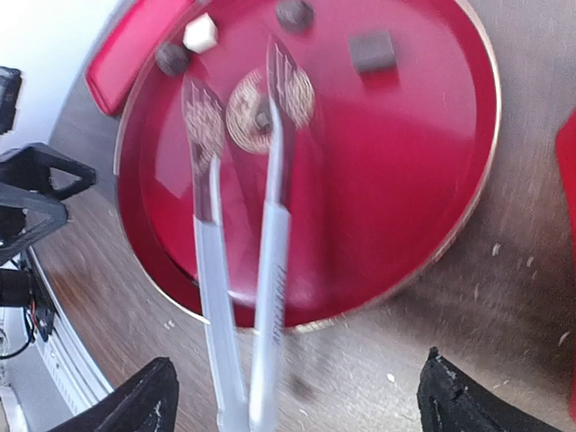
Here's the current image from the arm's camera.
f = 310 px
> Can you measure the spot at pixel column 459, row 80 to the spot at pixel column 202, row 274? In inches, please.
Roughly 7.6 inches.
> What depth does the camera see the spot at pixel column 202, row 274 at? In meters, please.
Roughly 0.163 meters.
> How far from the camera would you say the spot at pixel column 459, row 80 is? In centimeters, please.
Roughly 15.7 centimeters.
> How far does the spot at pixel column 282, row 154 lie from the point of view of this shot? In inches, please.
Roughly 6.5 inches.
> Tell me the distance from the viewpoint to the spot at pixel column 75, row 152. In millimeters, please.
Roughly 359 millimeters.
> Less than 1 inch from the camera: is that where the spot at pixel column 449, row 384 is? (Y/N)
N.
